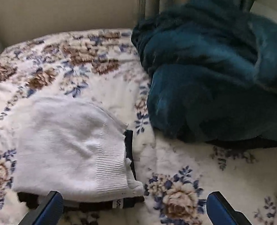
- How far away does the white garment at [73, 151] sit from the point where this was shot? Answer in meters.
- 0.407 m.
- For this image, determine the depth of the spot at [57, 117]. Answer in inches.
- 17.5 in or so.
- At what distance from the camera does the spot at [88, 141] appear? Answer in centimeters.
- Roughly 43.8 cm from the viewpoint.
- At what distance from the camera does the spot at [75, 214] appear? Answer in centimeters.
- 41.3 cm.
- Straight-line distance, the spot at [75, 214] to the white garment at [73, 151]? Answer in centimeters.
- 19.3 cm
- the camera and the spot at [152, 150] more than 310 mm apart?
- Yes.
